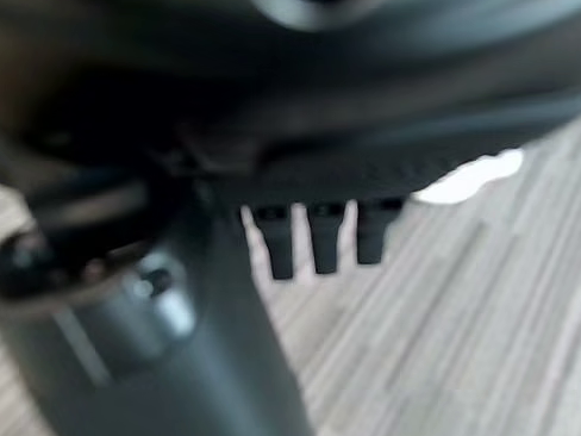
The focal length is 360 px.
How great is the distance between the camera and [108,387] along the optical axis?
0.217ft

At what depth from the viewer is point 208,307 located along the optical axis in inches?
2.96

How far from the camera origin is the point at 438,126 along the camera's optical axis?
0.192ft

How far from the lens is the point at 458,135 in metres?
0.059

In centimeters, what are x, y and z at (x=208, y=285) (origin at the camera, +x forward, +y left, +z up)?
(7.6, 1.7, -1.4)

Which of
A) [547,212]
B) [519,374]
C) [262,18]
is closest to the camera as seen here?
[262,18]

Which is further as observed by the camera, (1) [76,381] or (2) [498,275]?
(2) [498,275]

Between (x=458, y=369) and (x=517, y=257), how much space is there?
270 mm

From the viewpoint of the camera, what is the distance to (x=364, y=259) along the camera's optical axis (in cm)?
12.0

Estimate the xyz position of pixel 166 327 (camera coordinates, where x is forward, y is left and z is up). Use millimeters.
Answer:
(67, 23, -20)

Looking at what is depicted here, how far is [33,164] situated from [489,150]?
82 mm

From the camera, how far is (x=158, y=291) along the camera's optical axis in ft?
0.219

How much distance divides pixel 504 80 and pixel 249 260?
2.73 inches

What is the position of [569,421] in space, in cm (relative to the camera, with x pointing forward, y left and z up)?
(50.1, -42.6, -31.0)

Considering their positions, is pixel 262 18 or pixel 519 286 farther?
pixel 519 286

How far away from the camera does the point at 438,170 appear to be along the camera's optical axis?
68 millimetres

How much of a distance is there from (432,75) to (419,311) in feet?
2.072

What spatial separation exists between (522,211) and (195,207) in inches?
32.92

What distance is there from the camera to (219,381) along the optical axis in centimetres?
7.7

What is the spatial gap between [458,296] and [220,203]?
0.657 metres

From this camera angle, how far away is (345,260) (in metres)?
0.685

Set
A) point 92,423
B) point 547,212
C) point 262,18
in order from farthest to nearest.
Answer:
point 547,212 → point 92,423 → point 262,18
